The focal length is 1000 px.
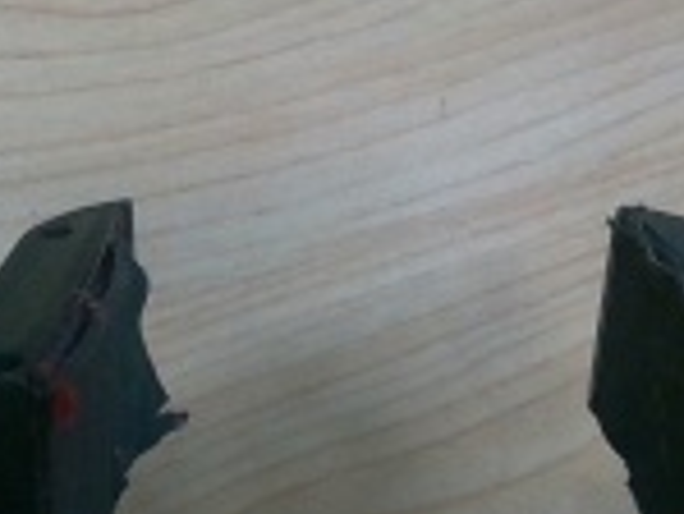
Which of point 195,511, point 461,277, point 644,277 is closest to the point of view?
point 644,277

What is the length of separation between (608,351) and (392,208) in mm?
47

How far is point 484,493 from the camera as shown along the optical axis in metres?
0.128

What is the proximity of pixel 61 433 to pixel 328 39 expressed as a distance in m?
0.094

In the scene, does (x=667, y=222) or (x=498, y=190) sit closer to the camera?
(x=667, y=222)

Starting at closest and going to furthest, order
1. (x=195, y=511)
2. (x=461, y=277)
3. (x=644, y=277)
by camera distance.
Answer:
1. (x=644, y=277)
2. (x=195, y=511)
3. (x=461, y=277)

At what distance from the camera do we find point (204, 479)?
0.388 feet

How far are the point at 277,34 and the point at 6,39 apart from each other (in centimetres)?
4.0

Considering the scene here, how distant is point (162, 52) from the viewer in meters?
0.143

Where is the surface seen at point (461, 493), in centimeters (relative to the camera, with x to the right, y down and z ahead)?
(1.5, 3.0, 12.7)

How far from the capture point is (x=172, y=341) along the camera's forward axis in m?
0.125

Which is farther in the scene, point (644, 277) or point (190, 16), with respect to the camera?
point (190, 16)

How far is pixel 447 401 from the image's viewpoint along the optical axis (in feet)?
0.432

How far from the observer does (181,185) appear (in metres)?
0.134

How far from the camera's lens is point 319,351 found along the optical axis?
13.0 cm

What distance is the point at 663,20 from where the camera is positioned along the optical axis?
0.577 feet

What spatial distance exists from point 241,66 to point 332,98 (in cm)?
1.4

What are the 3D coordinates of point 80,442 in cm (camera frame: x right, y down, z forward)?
(-2.1, 1.5, 7.7)

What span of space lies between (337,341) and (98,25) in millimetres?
57

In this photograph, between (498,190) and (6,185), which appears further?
(498,190)

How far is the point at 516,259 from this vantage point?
5.71 inches

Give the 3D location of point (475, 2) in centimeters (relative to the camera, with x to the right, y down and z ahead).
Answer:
(2.2, -4.2, 16.5)
